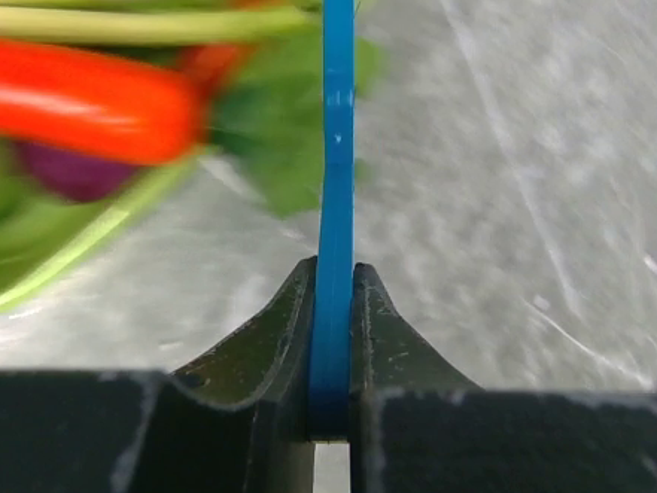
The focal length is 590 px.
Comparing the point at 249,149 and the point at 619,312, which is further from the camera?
the point at 619,312

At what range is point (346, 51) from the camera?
0.144 meters

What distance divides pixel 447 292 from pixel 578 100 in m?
0.179

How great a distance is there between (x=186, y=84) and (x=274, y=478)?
227 millimetres

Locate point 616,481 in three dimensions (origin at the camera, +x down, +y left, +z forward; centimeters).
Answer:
(1.3, -1.6, 3.2)

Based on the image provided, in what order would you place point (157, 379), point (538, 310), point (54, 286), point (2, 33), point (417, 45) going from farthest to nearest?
1. point (538, 310)
2. point (417, 45)
3. point (54, 286)
4. point (2, 33)
5. point (157, 379)

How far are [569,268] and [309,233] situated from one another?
20.4cm

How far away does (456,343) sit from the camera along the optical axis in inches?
16.36

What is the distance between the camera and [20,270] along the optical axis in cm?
29.3

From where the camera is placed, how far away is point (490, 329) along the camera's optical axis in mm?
422

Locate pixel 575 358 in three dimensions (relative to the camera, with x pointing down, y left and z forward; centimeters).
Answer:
(8.6, -19.0, 44.2)

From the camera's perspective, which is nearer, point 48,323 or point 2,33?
point 2,33

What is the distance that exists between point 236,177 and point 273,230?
0.040m

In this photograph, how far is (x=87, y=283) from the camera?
0.352 m

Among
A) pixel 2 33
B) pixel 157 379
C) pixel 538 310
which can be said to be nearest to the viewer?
pixel 157 379

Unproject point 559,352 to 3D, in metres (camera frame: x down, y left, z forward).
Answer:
(0.080, -0.176, 0.438)

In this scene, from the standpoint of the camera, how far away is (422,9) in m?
0.390

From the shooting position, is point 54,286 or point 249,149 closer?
point 249,149

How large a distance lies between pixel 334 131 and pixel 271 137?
146 millimetres

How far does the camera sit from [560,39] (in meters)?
0.419

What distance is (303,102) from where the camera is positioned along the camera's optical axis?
28.5cm

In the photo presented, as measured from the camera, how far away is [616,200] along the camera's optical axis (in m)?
0.441

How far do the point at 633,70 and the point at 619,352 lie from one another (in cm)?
22.3
